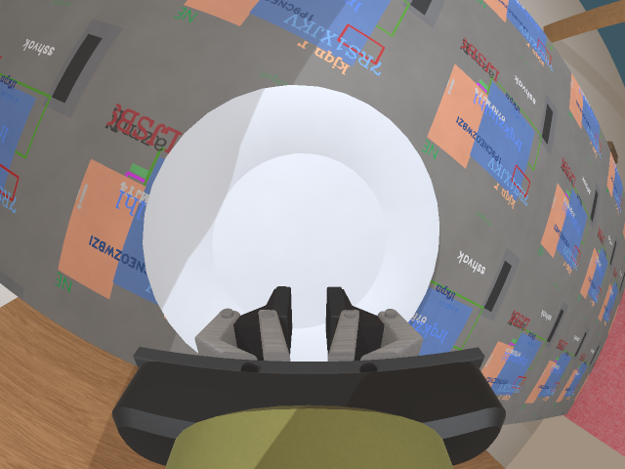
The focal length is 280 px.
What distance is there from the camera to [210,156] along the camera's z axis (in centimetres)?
20.5

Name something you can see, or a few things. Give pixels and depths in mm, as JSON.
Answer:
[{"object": "plate", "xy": [290, 214], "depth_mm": 234}]

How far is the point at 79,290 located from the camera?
7.80 inches

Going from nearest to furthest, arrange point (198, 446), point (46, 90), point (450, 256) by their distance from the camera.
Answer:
point (198, 446)
point (46, 90)
point (450, 256)

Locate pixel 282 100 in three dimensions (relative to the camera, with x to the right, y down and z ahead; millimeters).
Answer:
(-24, -107, 209)

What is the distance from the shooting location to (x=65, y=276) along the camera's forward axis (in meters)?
0.192

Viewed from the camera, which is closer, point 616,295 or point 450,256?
point 450,256

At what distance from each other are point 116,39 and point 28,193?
6.50 inches

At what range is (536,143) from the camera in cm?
31.0

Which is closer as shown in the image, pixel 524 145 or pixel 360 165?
pixel 360 165

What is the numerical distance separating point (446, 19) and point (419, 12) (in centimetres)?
4.3

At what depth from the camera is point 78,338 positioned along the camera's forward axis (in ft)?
1.750

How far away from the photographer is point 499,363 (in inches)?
14.03

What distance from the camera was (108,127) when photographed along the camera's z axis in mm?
187

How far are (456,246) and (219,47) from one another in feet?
1.022

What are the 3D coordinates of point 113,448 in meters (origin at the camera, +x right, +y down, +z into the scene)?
(-0.369, 0.398, 0.328)

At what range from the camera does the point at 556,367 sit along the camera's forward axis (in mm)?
444

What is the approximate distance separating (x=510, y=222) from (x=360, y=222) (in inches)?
8.83
